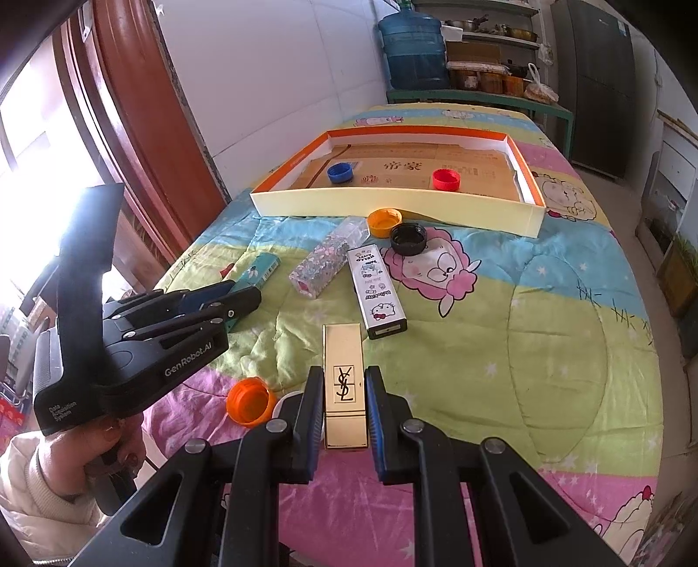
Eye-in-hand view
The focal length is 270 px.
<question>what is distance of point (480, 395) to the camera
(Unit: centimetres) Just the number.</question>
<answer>12.8</answer>
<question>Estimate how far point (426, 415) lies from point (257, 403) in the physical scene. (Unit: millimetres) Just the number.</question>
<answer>100</answer>
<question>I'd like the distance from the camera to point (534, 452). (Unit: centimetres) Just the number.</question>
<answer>9.9</answer>
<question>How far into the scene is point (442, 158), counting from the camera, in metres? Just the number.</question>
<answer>0.306</answer>
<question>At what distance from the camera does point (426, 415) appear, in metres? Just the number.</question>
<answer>0.129</answer>
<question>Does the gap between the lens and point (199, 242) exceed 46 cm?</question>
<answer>no</answer>
